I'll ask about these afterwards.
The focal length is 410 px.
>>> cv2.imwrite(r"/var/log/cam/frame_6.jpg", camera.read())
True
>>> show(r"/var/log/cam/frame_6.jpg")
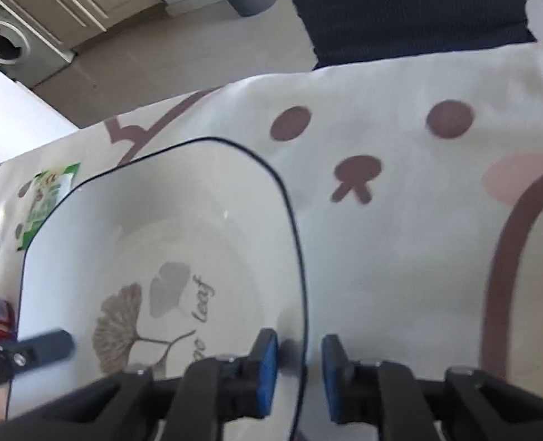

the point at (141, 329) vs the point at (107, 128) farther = the point at (107, 128)
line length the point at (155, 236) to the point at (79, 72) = 254.5 cm
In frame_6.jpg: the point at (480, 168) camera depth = 19.0 cm
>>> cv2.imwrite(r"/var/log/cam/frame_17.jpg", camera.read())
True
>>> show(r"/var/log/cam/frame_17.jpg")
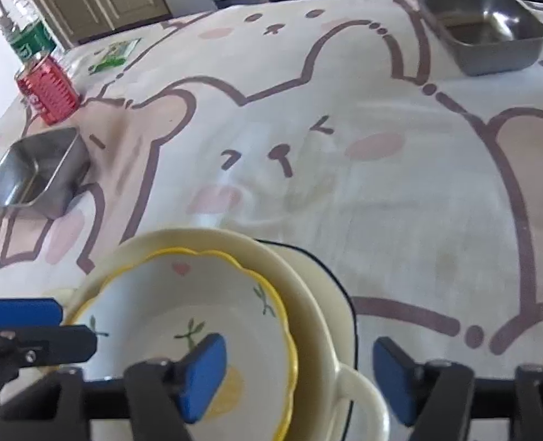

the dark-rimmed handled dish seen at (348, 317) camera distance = 20.9 cm
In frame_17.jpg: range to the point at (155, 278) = 24.8 cm
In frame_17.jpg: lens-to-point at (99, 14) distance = 235.6 cm
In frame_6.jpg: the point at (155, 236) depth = 20.9 cm
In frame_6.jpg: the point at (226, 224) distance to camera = 19.0 cm
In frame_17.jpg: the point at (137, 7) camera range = 228.2 cm
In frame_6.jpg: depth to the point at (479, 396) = 7.1 cm
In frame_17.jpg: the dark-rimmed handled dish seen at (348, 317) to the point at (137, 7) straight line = 265.7 cm
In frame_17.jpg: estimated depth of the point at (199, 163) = 37.5 cm
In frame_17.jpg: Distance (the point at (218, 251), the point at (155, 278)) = 4.8 cm
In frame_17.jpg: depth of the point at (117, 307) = 24.5 cm
